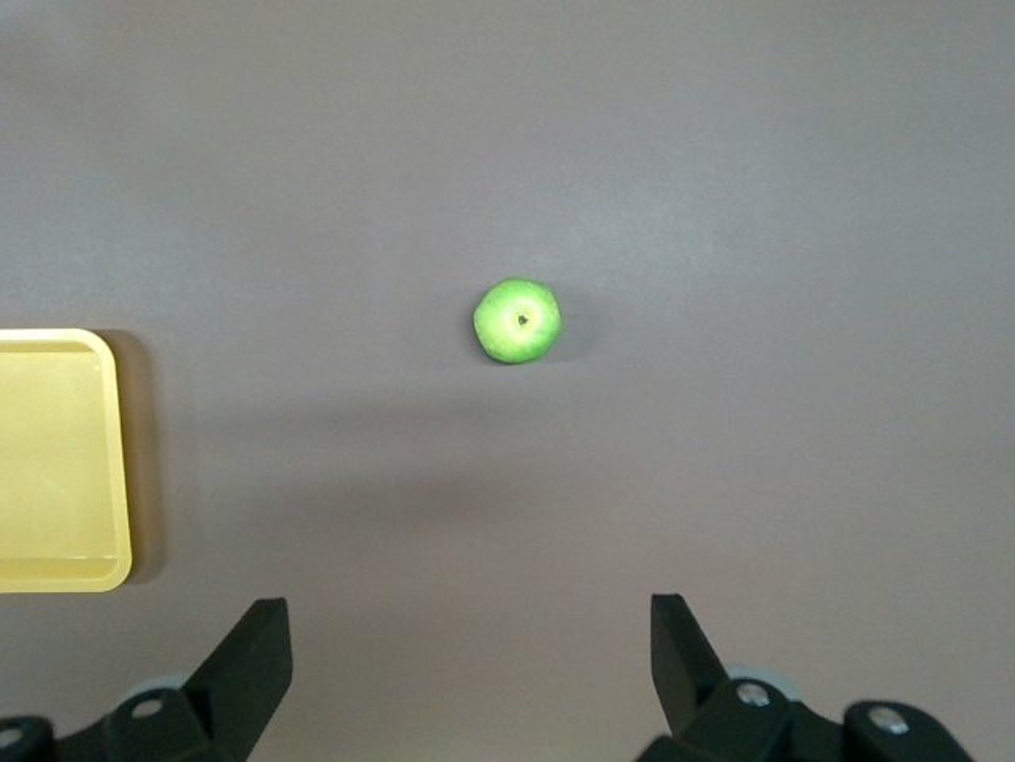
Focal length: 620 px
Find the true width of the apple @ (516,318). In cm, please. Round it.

8 cm

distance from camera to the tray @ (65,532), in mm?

631 mm

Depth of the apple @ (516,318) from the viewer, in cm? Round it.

53 cm

